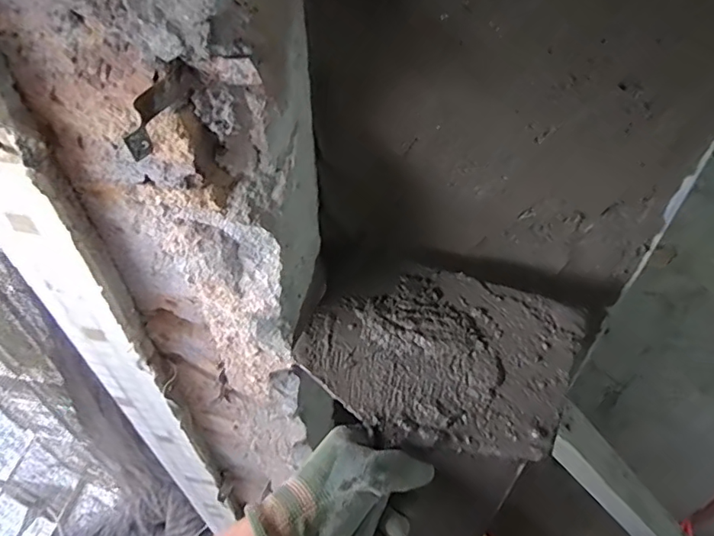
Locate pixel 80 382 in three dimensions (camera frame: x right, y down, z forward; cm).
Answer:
(-43.5, 18.0, 83.6)

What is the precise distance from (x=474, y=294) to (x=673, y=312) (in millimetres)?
938

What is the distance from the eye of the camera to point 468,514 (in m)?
1.205

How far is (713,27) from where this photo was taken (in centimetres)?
36.2

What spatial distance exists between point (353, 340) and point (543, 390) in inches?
7.03

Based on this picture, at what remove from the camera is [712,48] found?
1.225 ft

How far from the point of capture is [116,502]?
1291 millimetres

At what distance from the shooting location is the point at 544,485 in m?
2.111

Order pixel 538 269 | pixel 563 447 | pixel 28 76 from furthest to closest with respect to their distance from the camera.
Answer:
1. pixel 563 447
2. pixel 538 269
3. pixel 28 76

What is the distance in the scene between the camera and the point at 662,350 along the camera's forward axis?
130.6 centimetres

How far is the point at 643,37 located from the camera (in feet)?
1.242

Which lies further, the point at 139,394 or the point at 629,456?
the point at 629,456

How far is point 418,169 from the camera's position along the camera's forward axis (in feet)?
1.680

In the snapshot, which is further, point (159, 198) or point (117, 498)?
point (117, 498)

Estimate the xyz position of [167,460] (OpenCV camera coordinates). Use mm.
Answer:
(-304, 309, 850)

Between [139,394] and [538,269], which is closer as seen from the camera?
[538,269]

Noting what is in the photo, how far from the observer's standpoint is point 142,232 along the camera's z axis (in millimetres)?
459

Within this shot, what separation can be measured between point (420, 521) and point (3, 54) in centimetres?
122.6

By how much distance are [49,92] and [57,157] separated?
0.054m

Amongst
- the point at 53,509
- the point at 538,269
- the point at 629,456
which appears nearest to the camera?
the point at 538,269

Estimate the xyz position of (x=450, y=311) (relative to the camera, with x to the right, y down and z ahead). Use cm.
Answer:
(9.1, 4.2, 51.9)

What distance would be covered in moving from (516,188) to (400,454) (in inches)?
10.37

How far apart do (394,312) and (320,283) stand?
123 mm
